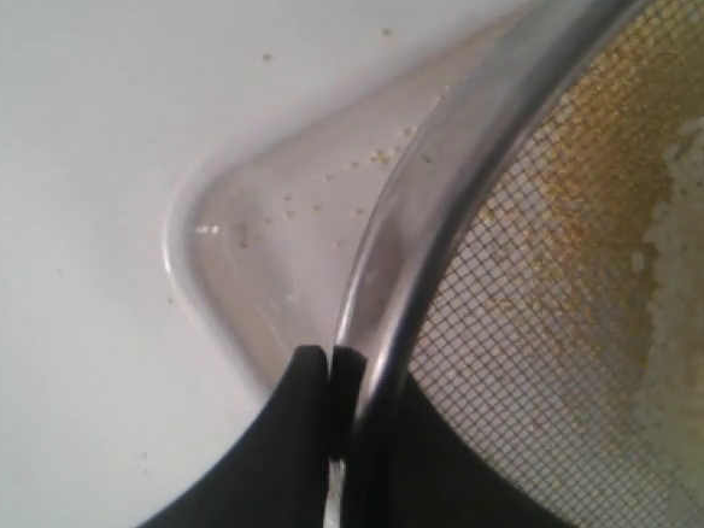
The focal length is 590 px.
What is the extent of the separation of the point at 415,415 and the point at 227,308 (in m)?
0.096

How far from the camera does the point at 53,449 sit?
0.558 feet

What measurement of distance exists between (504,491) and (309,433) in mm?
27

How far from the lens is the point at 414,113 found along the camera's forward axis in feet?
0.576

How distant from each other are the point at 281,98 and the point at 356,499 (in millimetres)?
115

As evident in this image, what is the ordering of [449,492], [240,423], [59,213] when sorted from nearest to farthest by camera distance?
1. [449,492]
2. [59,213]
3. [240,423]

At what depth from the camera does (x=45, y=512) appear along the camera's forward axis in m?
0.173

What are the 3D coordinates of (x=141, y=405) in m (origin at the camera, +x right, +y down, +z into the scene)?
(-0.061, 0.041, 0.174)

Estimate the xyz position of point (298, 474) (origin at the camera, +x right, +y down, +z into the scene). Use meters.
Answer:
(-0.007, 0.026, 0.075)

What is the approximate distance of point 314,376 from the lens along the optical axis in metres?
0.101

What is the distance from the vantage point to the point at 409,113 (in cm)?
17.5

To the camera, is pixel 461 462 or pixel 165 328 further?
pixel 165 328

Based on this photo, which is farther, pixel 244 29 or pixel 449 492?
pixel 244 29

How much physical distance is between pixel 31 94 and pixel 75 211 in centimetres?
3.2

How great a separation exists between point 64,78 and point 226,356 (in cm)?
8.8

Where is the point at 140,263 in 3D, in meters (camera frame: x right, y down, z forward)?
(-0.060, 0.000, 0.166)

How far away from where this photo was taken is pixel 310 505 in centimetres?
7.0

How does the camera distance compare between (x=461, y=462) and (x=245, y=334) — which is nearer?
(x=461, y=462)

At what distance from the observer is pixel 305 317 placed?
0.591ft

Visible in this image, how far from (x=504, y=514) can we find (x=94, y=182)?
0.447 feet

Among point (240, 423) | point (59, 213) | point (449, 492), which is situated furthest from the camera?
point (240, 423)

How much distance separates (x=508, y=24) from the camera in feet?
0.574

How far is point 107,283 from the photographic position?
165mm
